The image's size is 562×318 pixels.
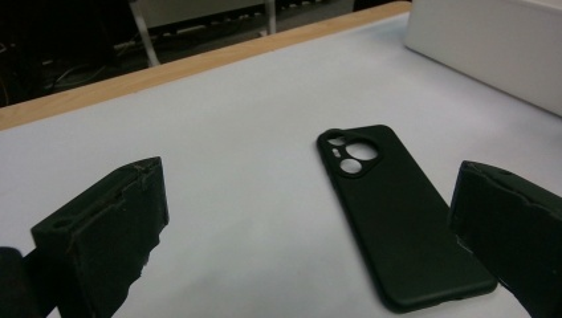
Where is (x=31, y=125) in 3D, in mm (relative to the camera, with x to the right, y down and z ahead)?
(-267, -36, 306)

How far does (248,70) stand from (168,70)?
13.0cm

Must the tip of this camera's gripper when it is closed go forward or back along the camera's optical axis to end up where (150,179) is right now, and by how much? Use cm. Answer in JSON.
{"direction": "back", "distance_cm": 3.3}

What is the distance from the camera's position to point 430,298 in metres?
0.168

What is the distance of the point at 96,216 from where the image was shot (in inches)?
2.38

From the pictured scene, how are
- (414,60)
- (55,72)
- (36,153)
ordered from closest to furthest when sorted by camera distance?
1. (36,153)
2. (414,60)
3. (55,72)

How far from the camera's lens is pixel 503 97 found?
0.329 m

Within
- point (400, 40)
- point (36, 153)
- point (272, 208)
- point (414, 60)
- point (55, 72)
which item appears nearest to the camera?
point (272, 208)

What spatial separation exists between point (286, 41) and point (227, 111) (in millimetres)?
240

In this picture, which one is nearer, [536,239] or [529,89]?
[536,239]

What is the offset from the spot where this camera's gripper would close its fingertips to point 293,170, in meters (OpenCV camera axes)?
(0.001, 0.003, 0.142)

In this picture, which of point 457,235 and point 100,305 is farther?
point 457,235

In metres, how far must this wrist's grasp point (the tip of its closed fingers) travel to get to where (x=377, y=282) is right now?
0.109

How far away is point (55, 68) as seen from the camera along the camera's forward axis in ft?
5.412

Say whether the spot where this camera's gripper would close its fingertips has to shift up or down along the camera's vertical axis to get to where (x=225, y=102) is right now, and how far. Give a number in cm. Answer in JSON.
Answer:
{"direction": "up", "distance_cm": 7.1}

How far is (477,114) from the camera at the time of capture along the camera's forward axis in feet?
1.011

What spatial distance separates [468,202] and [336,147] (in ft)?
0.579

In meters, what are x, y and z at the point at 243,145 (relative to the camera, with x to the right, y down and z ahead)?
(-0.035, -0.013, 0.279)

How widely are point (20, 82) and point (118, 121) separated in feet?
4.335

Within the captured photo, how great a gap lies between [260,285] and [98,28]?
1.589m

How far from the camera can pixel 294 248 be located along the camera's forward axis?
0.663 feet

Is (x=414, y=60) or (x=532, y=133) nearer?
(x=532, y=133)

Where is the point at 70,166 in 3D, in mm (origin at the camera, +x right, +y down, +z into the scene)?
(-192, 7, 261)

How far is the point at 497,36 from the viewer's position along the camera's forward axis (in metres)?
0.312

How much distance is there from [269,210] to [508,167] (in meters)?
0.216

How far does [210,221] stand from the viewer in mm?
218

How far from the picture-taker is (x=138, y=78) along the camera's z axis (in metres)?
0.407
